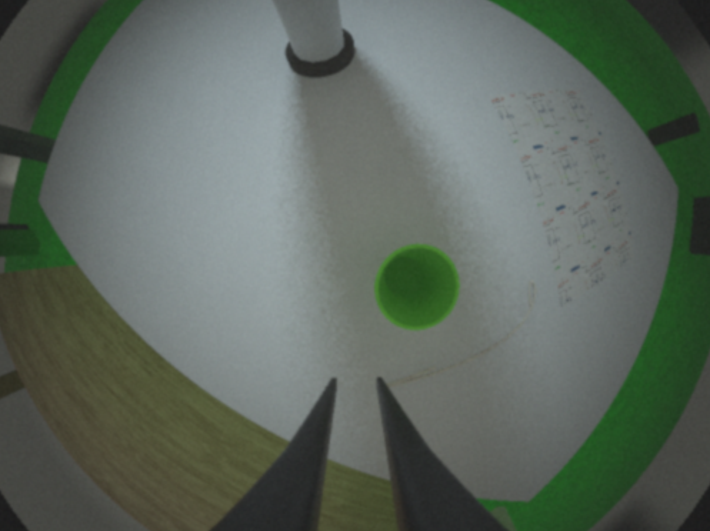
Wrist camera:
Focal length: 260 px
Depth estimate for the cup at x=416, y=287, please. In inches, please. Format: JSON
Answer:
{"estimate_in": 10.9}
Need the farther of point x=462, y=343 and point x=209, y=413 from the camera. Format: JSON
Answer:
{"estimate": "point x=209, y=413"}
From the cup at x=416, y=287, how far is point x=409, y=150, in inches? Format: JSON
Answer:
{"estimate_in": 6.0}
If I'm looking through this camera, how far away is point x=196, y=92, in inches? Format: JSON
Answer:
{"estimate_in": 10.8}
